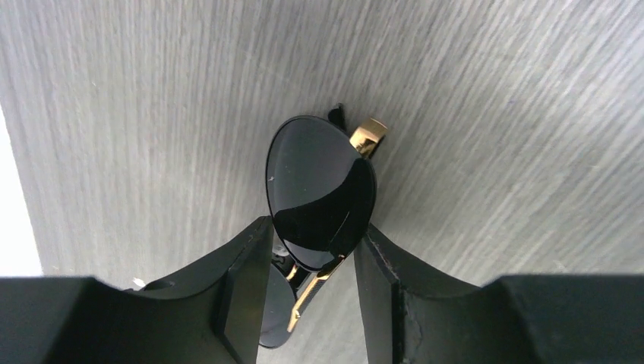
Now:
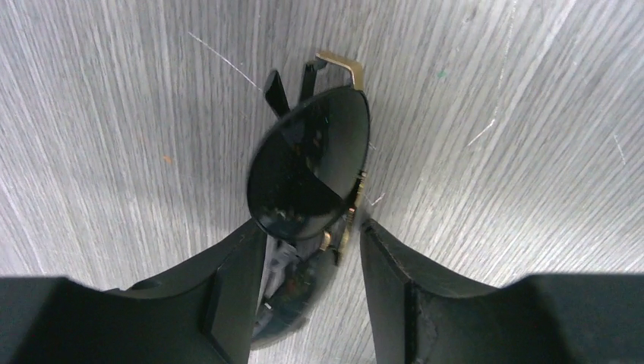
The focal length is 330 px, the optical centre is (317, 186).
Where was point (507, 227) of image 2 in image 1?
out of view
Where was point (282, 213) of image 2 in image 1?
moved
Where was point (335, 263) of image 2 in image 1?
moved
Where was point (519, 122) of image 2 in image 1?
out of view
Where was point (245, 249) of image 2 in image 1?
on the gripper
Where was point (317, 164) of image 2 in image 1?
moved
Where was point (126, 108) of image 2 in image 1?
hidden
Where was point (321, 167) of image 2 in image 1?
moved
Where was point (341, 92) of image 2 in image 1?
moved
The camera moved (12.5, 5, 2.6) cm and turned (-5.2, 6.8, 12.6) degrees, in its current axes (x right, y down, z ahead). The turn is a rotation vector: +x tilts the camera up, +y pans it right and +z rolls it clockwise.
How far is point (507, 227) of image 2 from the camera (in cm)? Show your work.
Same point in image 1: out of view, so can't triangulate
Depth ≈ 14.0 cm
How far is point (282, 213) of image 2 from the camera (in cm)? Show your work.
Same point in image 1: it moved, so can't triangulate
Depth ≈ 10.5 cm
